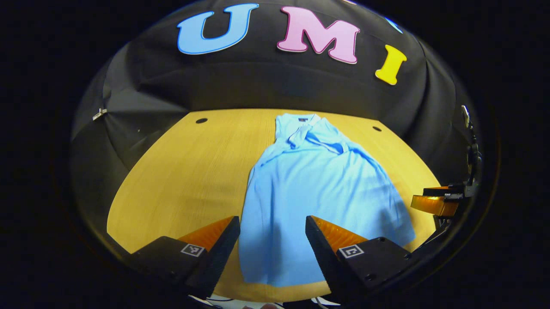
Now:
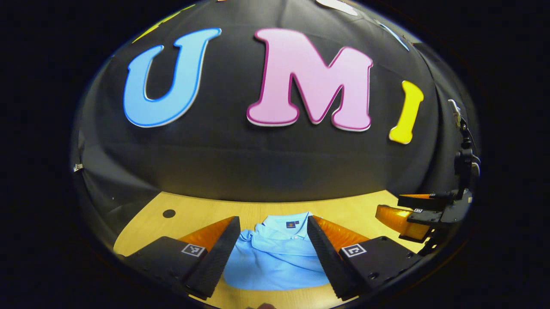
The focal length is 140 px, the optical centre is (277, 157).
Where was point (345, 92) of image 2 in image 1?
[337, 41]
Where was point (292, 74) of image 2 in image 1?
[304, 29]
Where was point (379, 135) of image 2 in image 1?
[366, 71]
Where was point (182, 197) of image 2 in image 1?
[210, 112]
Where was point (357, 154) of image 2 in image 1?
[348, 79]
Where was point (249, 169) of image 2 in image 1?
[274, 78]
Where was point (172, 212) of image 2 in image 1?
[204, 119]
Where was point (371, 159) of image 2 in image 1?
[360, 85]
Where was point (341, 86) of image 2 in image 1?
[334, 38]
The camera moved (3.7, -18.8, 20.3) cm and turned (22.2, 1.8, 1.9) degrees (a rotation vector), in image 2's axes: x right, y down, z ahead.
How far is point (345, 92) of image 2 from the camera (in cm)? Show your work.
Match in image 1: (337, 41)
Lens distortion: too large to triangulate
Estimated depth ~ 28.2 cm
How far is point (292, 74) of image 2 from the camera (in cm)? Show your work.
Match in image 1: (304, 29)
Lens distortion: too large to triangulate
Estimated depth ~ 25.0 cm
